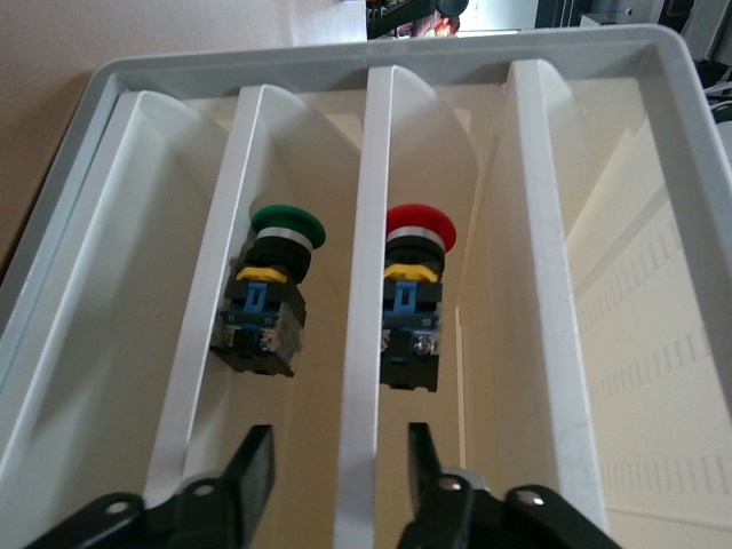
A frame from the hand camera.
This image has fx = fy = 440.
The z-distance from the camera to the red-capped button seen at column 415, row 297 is 16.8 cm.
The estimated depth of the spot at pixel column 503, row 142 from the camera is 20.7 cm.
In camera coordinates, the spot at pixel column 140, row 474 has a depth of 21.6 cm.
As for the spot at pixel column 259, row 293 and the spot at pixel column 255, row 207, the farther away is the spot at pixel column 255, row 207.
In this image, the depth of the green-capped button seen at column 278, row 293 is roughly 17.7 cm.
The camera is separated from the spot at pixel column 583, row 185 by 25.1 cm.
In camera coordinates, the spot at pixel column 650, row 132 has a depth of 20.3 cm.
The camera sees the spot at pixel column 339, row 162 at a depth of 23.8 cm.
